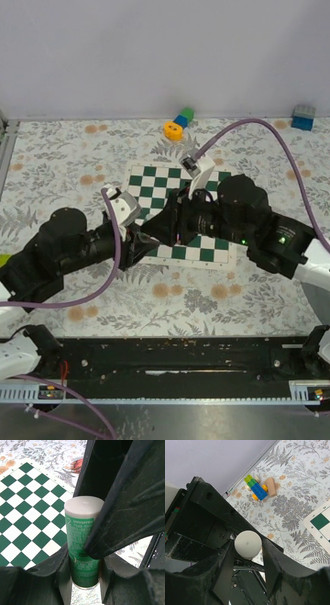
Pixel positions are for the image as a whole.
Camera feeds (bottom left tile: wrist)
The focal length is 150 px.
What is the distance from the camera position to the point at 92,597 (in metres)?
0.349

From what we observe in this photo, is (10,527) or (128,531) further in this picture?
(10,527)

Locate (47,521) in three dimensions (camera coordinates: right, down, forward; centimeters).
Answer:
(-9.9, -0.2, 42.7)

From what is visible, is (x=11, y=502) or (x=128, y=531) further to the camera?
(x=11, y=502)

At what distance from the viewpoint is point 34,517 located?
43.1cm

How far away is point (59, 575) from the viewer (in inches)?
2.87

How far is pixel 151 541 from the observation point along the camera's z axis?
16.39 inches

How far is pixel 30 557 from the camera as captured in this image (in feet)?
1.251

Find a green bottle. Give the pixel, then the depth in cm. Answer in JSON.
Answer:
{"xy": [82, 539], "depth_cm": 8.4}

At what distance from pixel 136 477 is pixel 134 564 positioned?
14.75 inches

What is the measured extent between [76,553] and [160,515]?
0.052 meters

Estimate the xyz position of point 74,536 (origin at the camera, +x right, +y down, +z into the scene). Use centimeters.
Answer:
(-0.5, 0.8, 8.5)

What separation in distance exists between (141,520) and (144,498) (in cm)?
1.3

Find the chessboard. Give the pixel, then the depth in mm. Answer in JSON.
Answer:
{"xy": [7, 515], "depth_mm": 429}

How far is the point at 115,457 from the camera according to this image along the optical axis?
0.088 meters

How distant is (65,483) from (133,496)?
0.447 metres

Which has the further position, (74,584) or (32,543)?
(32,543)

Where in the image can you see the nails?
[78,464]

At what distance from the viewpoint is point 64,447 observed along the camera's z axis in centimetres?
56.3

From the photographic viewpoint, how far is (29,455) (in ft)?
1.757
